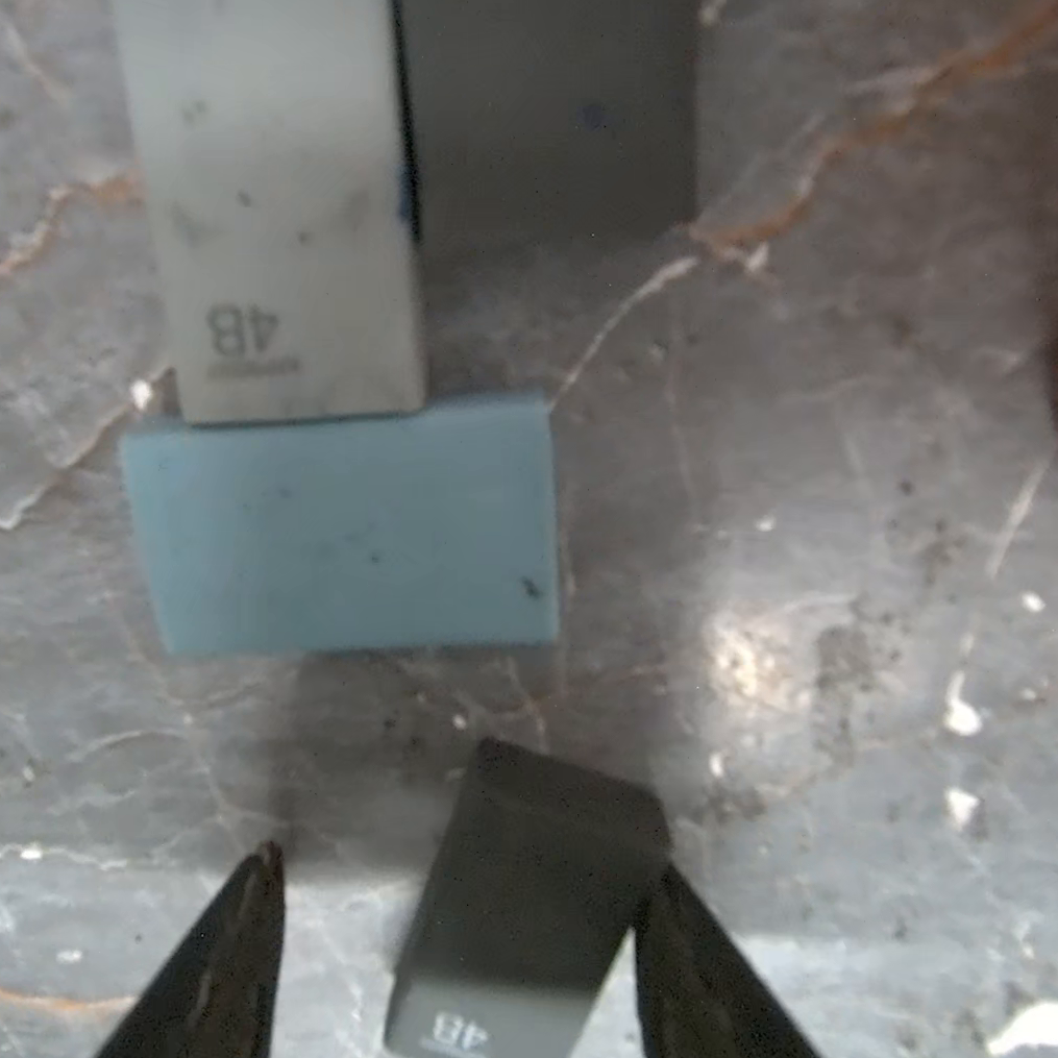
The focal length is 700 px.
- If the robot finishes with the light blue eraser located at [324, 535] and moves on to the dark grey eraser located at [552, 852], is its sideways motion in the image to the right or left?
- right
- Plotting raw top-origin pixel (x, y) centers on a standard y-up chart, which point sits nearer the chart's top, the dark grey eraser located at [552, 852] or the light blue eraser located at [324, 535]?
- the dark grey eraser
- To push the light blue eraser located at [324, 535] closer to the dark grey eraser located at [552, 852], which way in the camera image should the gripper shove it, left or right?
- right
